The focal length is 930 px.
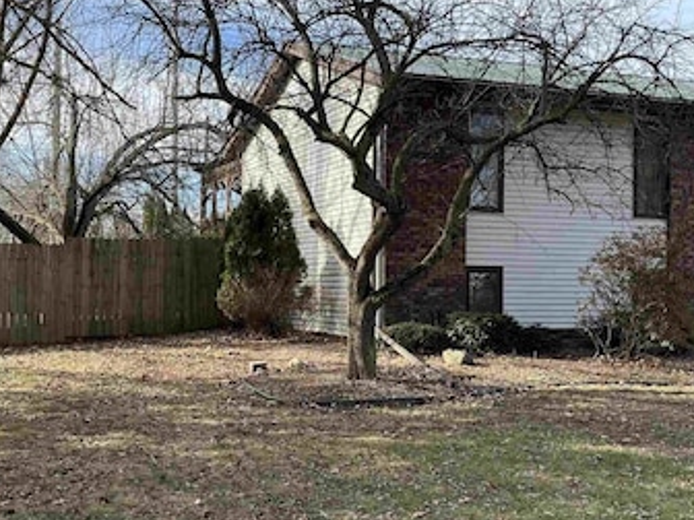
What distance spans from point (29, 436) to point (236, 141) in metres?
11.0

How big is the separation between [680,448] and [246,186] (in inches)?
496

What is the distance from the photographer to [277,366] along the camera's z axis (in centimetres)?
1145

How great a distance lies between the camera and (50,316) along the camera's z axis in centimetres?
1462

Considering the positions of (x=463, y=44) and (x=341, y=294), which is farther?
(x=341, y=294)

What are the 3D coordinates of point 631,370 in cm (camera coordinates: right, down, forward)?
(370, 144, 1229)

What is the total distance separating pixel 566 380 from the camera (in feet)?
35.8

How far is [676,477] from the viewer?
20.0ft

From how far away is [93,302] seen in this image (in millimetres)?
15165

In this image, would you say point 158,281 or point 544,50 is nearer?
point 544,50

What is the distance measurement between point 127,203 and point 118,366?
11366 millimetres

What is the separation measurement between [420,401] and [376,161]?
582 cm

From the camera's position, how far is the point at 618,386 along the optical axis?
10.6m

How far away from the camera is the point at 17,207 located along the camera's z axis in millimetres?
24656

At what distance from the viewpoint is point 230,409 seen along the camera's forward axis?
8.36m

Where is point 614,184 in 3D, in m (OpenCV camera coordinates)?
(4.20, -1.19, 14.82)

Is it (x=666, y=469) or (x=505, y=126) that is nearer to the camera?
(x=666, y=469)

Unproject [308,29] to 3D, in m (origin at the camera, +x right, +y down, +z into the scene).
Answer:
(-0.40, -2.38, 9.56)

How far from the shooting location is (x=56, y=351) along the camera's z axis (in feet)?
43.5

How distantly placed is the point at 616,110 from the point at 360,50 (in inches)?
203

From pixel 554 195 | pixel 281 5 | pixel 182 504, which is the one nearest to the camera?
pixel 182 504

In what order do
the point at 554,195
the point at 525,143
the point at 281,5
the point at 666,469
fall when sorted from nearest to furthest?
the point at 666,469 < the point at 281,5 < the point at 525,143 < the point at 554,195

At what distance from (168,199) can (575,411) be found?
14829 millimetres
